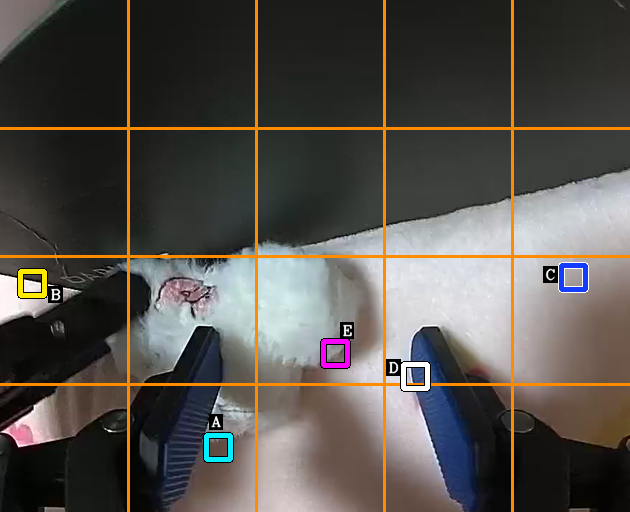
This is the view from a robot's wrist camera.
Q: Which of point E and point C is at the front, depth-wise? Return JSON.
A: {"answer": "point C"}
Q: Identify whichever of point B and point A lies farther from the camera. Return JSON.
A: {"answer": "point B"}
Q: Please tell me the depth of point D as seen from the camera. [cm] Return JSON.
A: {"answer_cm": 10.5}
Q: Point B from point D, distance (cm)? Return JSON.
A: {"answer_cm": 18.8}
